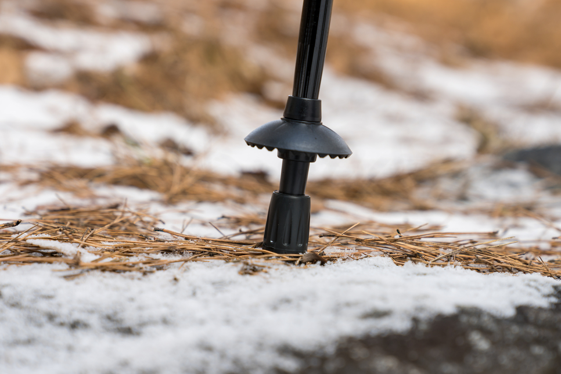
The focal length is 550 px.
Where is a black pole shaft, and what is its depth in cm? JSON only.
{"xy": [294, 177], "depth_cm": 27.5}
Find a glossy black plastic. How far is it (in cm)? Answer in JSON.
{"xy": [299, 139], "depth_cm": 26.0}
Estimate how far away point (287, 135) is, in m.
0.261
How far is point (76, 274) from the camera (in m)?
0.247
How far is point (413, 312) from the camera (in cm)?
22.1
